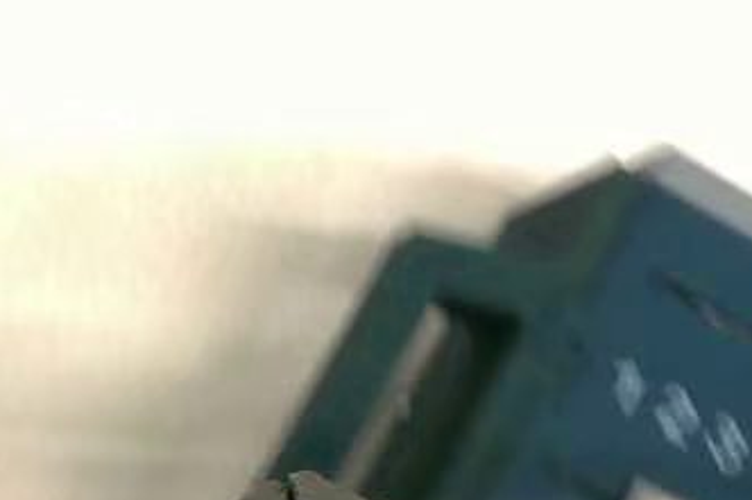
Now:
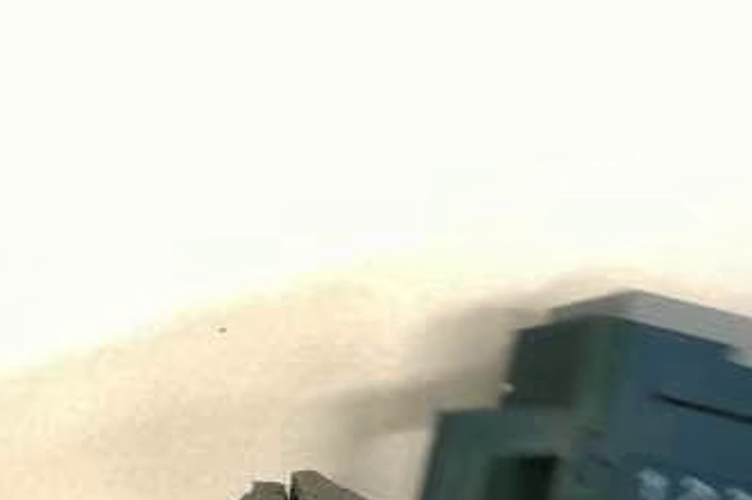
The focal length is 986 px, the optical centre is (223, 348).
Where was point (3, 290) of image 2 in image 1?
[357, 141]
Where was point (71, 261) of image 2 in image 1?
[443, 140]
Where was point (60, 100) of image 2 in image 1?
out of view
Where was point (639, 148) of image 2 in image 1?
out of view
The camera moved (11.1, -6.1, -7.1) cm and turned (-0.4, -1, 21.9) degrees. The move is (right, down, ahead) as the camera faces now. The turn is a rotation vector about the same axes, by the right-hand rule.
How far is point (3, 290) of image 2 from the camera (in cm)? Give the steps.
Match in image 1: (357, 141)
Lens distortion: small
With the camera's turn undone = (357, 141) rotated by (0.4, 1, -21.9) degrees = (286, 95)
Shift in x = 286 − 3 = 283 px
Pixels from centre = 286 − 223 = 63 px
Depth = (focal length × move right − pixels from centre × move ahead) / shift = (986 × 11.1 − 63 × (-7.1)) / 283 = (10944.6 − (-447.3)) / 283 = 11391.9 / 283 = 40.3 cm
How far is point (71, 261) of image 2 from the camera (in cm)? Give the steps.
Match in image 1: (443, 140)
Lens distortion: small
With the camera's turn undone = (443, 140) rotated by (0.4, 1, -21.9) degrees = (366, 62)
Shift in x = 366 − 71 = 295 px
Pixels from centre = 366 − 223 = 143 px
Depth = (focal length × move right − pixels from centre × move ahead) / shift = (986 × 11.1 − 143 × (-7.1)) / 295 = (10944.6 − (-1015.3)) / 295 = 11959.9 / 295 = 40.5 cm
